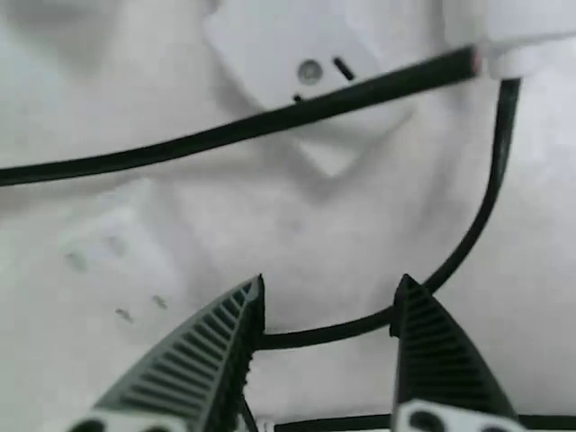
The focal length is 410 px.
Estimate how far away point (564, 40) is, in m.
0.09
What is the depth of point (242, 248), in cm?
11.8
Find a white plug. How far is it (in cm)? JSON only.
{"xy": [510, 29], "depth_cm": 9.0}
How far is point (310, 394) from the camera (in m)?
0.15
